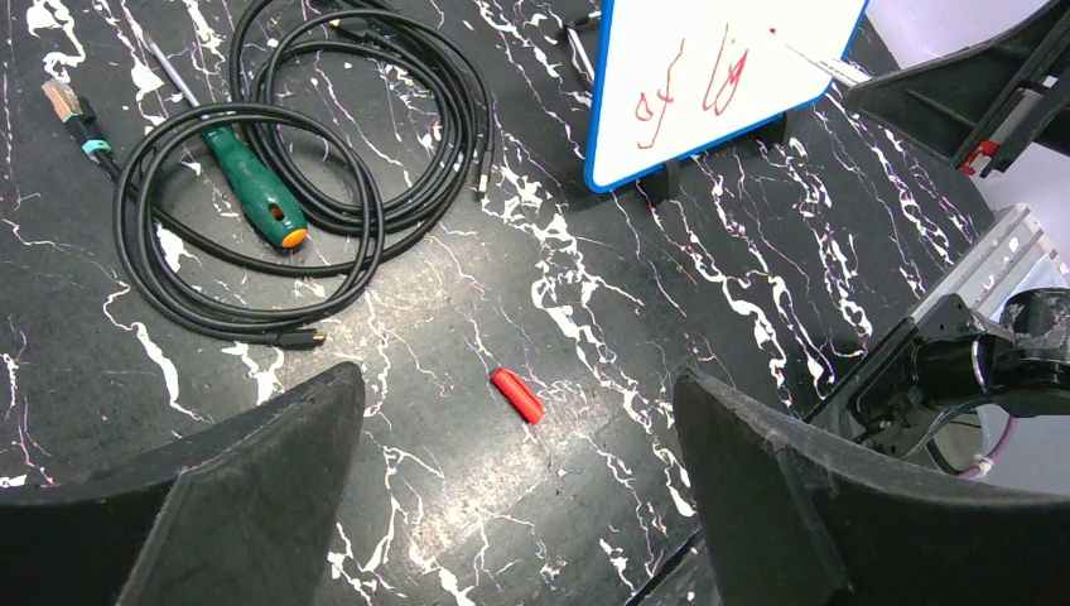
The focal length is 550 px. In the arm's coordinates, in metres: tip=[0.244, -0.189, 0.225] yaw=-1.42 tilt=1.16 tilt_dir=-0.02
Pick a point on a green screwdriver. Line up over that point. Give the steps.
Green screwdriver: pixel (258, 190)
Where the gripper would land: (398, 416)
Gap right in the picture ~ -0.091 m
Gap up in the picture ~ 0.126 m
Picture right, in the arm's axes = (cos(yaw), sin(yaw)) = (cos(-1.42), sin(-1.42)) = (0.150, -0.989)
Picture up, in the arm's axes = (-sin(yaw), cos(yaw)) = (0.989, 0.150)
Move = gap right * picture right + gap up * picture up = -0.091 * (0.150, -0.989) + 0.126 * (0.989, 0.150) = (0.111, 0.109) m
New position = tip + move = (0.244, -0.189) + (0.111, 0.109) = (0.355, -0.080) m
Distance to move = sqrt(0.111**2 + 0.109**2) = 0.156 m
Lined up already (within 0.02 m)? 0.156 >= 0.02, so no
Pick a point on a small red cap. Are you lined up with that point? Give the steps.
Small red cap: pixel (517, 395)
Where the gripper would land: (398, 416)
Gap right in the picture ~ 0.075 m
Gap up in the picture ~ 0.015 m
Picture right, in the arm's axes = (cos(yaw), sin(yaw)) = (cos(-1.42), sin(-1.42)) = (0.150, -0.989)
Picture up, in the arm's axes = (-sin(yaw), cos(yaw)) = (0.989, 0.150)
Move = gap right * picture right + gap up * picture up = 0.075 * (0.150, -0.989) + 0.015 * (0.989, 0.150) = (0.026, -0.072) m
New position = tip + move = (0.244, -0.189) + (0.026, -0.072) = (0.270, -0.261) m
Distance to move = sqrt(0.026**2 + (-0.072)**2) = 0.077 m
Lined up (within 0.02 m)? 0.077 >= 0.02, so no
